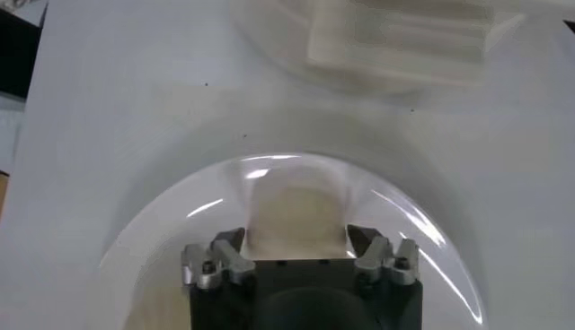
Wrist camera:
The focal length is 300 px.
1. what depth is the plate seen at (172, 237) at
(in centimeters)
Approximately 23.8 centimeters.
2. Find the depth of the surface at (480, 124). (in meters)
It's about 0.269 meters away.
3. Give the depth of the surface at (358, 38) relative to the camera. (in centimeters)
About 13.2 centimeters from the camera.
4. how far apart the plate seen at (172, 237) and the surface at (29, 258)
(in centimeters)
13.2 centimeters
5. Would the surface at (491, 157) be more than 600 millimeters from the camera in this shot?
no
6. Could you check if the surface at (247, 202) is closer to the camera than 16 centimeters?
no
